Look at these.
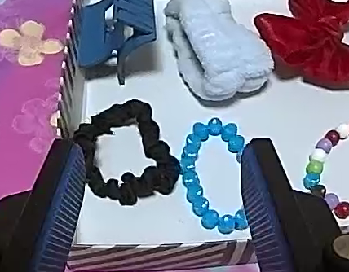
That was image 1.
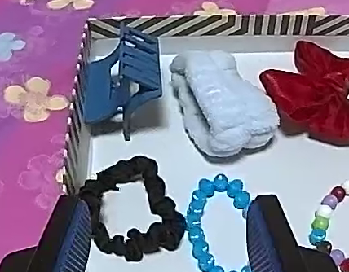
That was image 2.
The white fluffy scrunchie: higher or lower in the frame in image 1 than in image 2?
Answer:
higher
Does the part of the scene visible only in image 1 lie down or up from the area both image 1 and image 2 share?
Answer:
down
